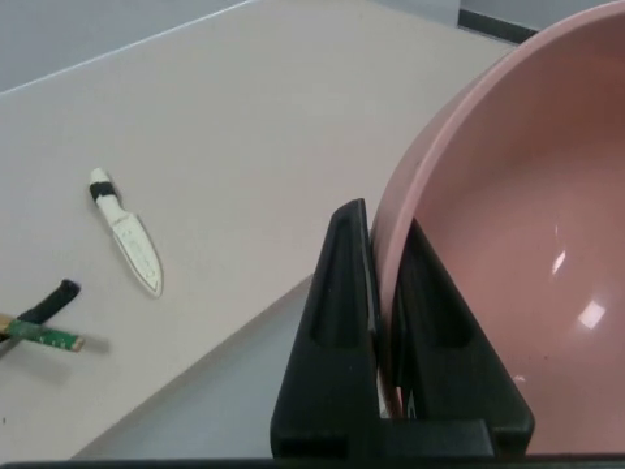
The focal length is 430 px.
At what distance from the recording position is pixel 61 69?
0.69 metres

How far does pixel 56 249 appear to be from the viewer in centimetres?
42.1

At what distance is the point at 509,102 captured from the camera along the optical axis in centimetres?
11.6

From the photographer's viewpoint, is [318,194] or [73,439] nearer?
[73,439]

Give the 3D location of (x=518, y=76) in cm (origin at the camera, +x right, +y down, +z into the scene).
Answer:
(5.5, -4.2, 10.9)

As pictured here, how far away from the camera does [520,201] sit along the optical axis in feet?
0.47

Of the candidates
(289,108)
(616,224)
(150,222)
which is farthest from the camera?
(289,108)

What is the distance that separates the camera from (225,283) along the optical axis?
36.9 cm

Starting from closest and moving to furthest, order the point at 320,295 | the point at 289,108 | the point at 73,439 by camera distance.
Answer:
the point at 320,295
the point at 73,439
the point at 289,108

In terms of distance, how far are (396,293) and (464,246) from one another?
0.07 meters

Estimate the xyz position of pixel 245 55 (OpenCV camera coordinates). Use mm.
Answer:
(-114, -304, 727)

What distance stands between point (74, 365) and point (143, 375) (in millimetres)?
58

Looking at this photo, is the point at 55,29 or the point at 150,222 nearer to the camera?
the point at 150,222

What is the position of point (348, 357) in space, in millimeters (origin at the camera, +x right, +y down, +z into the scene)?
(6, 21, 70)

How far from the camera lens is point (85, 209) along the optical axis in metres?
0.46

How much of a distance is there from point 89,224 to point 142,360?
187mm

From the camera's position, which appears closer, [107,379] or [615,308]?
[615,308]

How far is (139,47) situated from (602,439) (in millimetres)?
802

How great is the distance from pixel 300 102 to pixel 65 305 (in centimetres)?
38.4

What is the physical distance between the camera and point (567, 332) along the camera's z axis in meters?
0.15

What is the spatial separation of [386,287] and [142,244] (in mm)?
364

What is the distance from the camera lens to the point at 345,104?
0.58m

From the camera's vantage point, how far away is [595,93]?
11.9 cm
